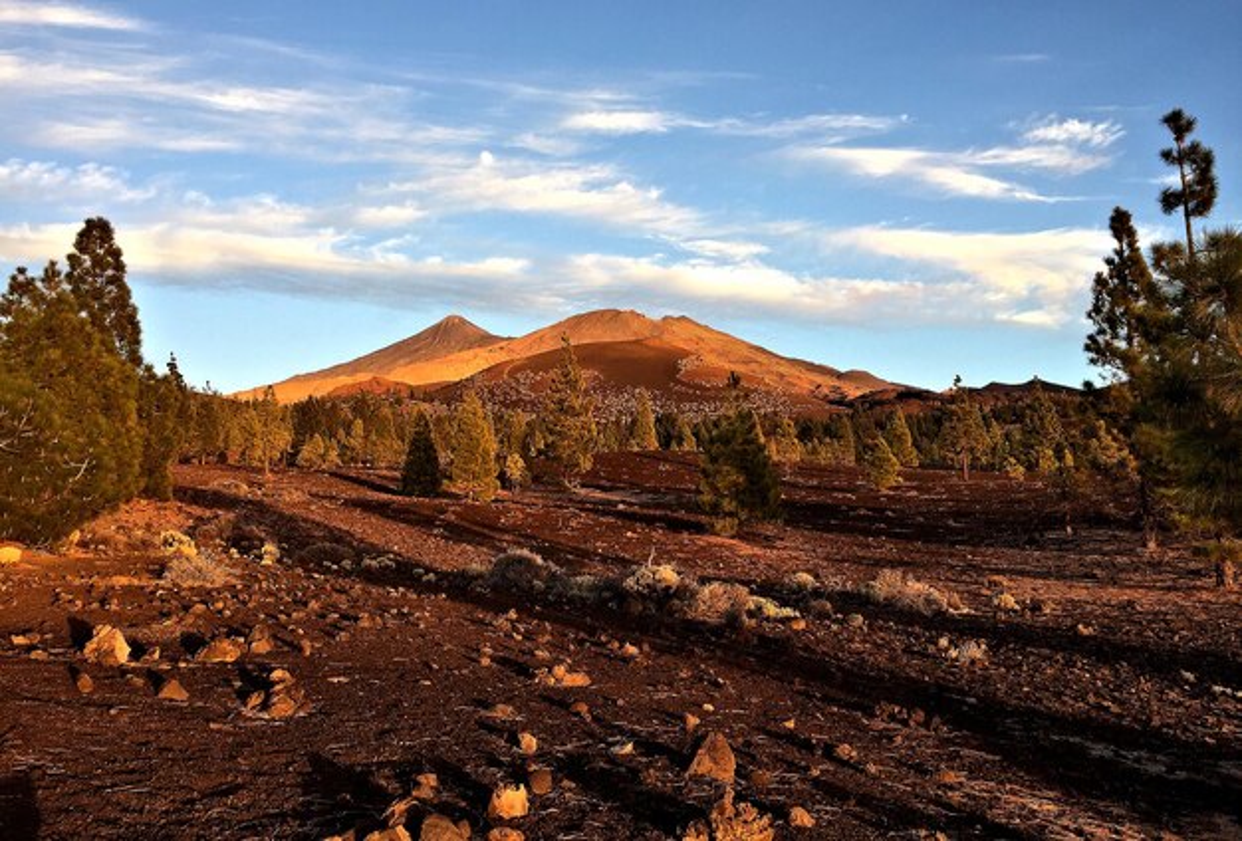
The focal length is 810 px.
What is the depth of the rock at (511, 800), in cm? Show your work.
Endpoints: (488, 803), (530, 803)
True span ≈ 26.8 cm
Apparent span = 530 - 488 = 42 px
Distance = focal length × true span / apparent span = 810 × 26.8 / 42 = 516.9 cm
